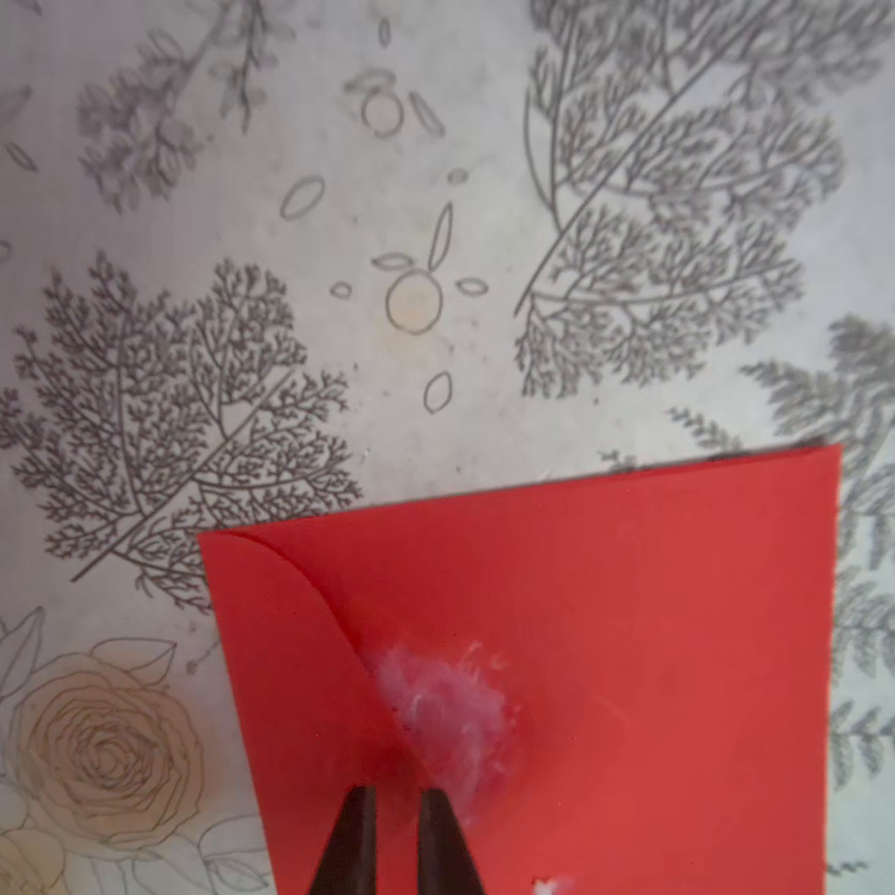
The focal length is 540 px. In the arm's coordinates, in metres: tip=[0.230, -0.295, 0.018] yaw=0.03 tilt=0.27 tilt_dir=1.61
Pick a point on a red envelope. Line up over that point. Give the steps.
Red envelope: pixel (608, 615)
Going straight down, the gripper lands at: (410, 781)
Offset right in the picture ≈ 0.034 m
Offset up in the picture ≈ 0.031 m
Picture right, in the arm's axes = (cos(yaw), sin(yaw)) = (cos(0.03), sin(0.03)) = (1.000, 0.030)
Picture up, in the arm's axes = (-sin(yaw), cos(yaw)) = (-0.030, 1.000)
Move = offset right * picture right + offset up * picture up = 0.034 * (1.000, 0.030) + 0.031 * (-0.030, 1.000) = (0.033, 0.032) m
Target = tip + move = (0.230, -0.295) + (0.033, 0.032) = (0.263, -0.263) m
Distance to move = sqrt(0.033^2 + 0.032^2) = 0.046 m
Lined up already (within 0.02 m)? 0.046 >= 0.02, so no
